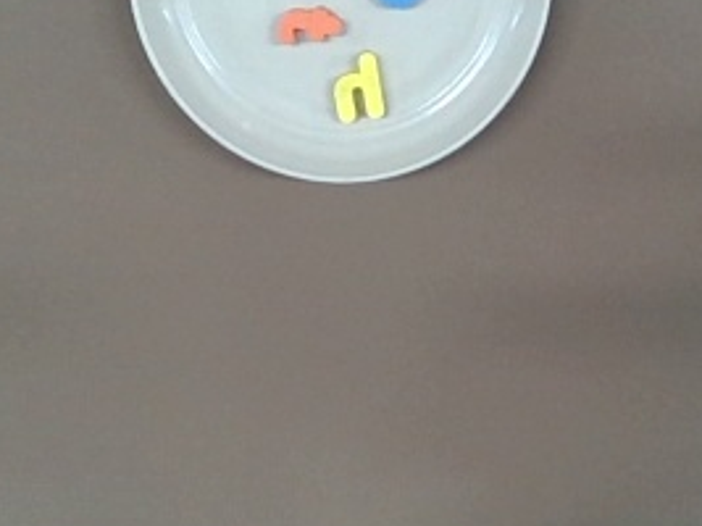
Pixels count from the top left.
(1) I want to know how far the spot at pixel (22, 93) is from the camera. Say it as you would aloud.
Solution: Fifty-two centimetres
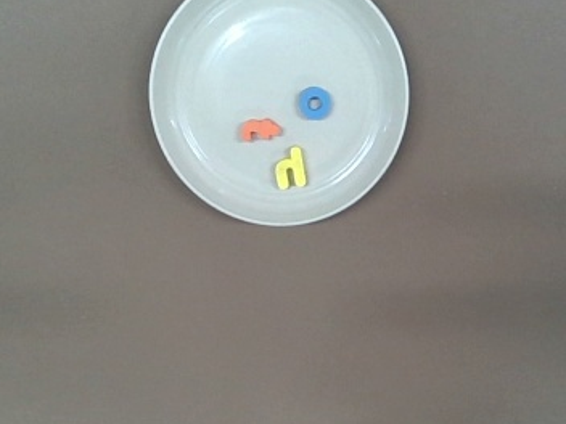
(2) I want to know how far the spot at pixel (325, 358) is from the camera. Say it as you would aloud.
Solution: Fifty-six centimetres
